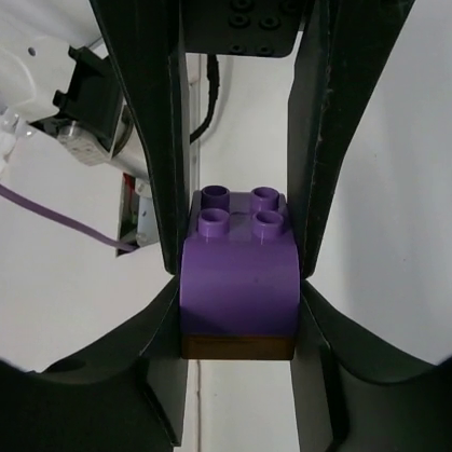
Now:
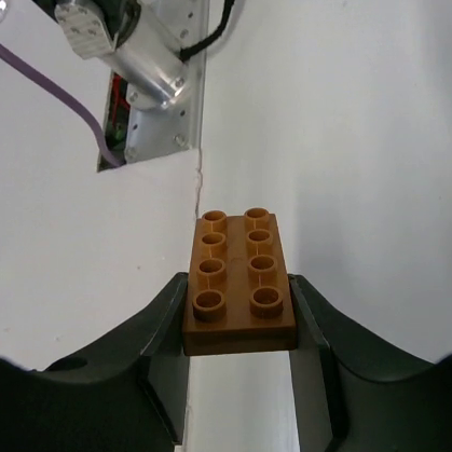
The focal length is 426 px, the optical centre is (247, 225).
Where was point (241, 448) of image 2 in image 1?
out of view
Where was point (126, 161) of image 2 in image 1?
[139, 245]
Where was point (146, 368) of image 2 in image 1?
on the gripper
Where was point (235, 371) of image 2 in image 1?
[240, 436]
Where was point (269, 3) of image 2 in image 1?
[248, 92]
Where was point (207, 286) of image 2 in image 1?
moved
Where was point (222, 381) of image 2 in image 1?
[229, 446]
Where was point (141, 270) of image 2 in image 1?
hidden
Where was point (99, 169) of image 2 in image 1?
[117, 254]
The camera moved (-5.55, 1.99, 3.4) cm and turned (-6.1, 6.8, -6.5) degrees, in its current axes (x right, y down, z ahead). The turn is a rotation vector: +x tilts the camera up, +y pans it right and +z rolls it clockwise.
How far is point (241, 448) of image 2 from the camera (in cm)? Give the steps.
Same point in image 1: out of view, so can't triangulate
Depth ≈ 30.1 cm
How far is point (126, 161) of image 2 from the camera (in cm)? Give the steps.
Same point in image 1: (139, 245)
Lens distortion: small
Without the rotation = (139, 245) rotated by (6.1, -6.8, 6.5) degrees = (84, 184)
Parallax in x = 84 - 126 = -42 px
Pixels from centre = 84 - 247 = -163 px
Depth = (focal length × move right - pixels from centre × move ahead) / parallax = (426 × (-5.55) - (-163) × 3.4) / (-42) = (-2364.3 - (-554.2)) / (-42) = -1810.1 / (-42) = 43.1 cm
